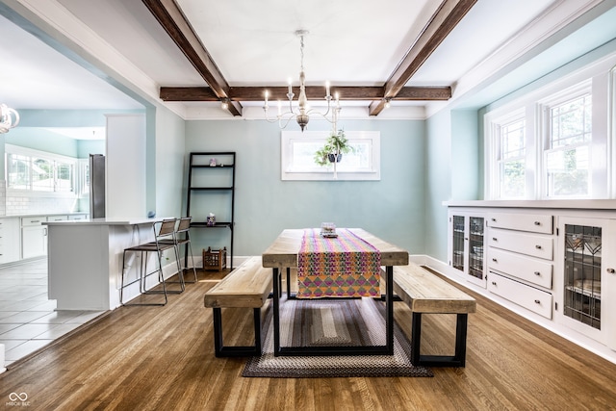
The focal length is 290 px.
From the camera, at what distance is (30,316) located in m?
2.79

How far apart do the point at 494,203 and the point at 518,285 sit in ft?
2.78

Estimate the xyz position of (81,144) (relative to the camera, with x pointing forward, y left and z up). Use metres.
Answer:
(6.89, 5.35, 1.43)

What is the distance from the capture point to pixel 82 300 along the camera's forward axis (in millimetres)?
2979

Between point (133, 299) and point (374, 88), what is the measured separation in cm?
403

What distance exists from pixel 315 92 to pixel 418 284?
110 inches

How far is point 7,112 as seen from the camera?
3.63 meters

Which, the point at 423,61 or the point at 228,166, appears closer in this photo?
the point at 423,61

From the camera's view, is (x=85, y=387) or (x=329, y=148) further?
(x=329, y=148)

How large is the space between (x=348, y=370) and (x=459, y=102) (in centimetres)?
364

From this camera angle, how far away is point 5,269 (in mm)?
4805

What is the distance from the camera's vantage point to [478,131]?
163 inches

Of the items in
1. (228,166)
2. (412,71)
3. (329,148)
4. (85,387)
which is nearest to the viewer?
(85,387)

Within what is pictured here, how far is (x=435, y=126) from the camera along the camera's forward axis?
15.1ft

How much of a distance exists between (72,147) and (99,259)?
210 inches

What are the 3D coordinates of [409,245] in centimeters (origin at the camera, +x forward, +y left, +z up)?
(496, -172, -69)

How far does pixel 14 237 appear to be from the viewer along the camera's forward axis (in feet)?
16.3

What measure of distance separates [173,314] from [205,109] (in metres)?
3.35

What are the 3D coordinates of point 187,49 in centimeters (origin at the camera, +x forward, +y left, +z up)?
(271, 112, 144)

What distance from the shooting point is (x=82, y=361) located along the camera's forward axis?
2.01m

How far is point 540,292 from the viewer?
259cm

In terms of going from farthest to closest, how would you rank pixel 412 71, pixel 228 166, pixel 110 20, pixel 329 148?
pixel 228 166
pixel 329 148
pixel 412 71
pixel 110 20
